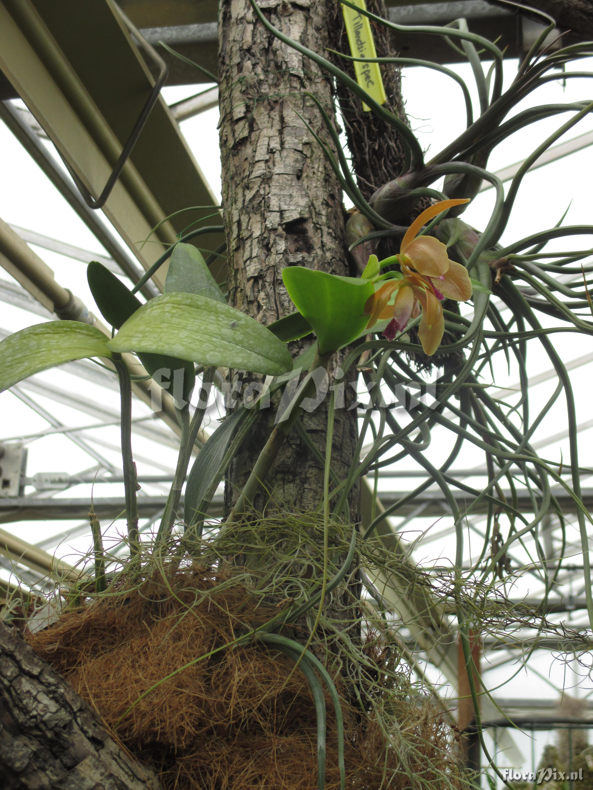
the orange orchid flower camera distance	50.4cm
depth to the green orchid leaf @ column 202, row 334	48.1cm
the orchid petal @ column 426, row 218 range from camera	49.9cm
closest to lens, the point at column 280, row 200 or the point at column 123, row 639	the point at column 123, row 639
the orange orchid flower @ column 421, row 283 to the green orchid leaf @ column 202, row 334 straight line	13.6cm
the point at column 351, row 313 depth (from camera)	48.4cm
